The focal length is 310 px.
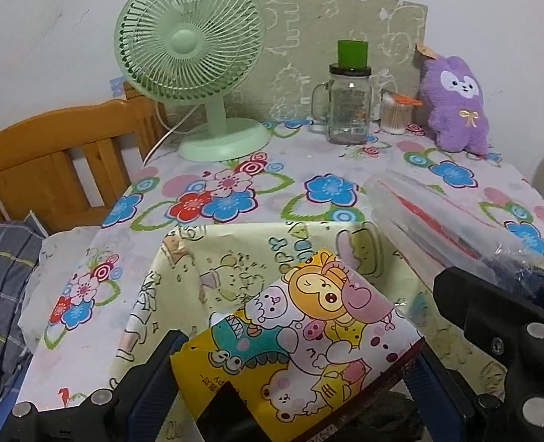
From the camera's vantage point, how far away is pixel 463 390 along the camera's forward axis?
0.209 ft

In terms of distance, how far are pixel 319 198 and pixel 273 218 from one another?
72 millimetres

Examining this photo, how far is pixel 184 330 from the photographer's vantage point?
199mm

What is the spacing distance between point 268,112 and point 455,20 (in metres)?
0.478

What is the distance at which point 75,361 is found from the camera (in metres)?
0.228

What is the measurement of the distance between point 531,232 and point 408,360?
0.399m

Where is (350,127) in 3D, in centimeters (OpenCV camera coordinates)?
(13.4, -16.5, 51.3)

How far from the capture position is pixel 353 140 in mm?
527

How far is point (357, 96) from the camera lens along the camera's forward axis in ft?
1.590

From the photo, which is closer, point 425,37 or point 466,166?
point 466,166

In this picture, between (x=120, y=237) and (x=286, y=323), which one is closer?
(x=286, y=323)

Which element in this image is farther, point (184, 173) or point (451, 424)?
point (184, 173)

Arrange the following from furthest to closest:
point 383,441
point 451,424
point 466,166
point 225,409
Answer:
point 466,166 > point 383,441 > point 225,409 > point 451,424

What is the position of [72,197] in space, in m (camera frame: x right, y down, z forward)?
(-0.570, -0.079, 0.749)

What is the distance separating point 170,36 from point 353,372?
0.426m

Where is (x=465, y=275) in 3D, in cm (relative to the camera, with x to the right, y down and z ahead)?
(6.3, 1.6, 8.5)

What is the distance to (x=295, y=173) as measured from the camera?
0.462m

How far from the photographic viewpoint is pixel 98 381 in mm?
213

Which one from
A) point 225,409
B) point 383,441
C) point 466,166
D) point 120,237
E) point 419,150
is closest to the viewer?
point 225,409

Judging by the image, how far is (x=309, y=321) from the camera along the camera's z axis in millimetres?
94

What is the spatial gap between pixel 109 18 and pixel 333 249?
682 millimetres

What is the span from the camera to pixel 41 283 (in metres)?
0.431

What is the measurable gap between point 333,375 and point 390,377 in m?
0.019
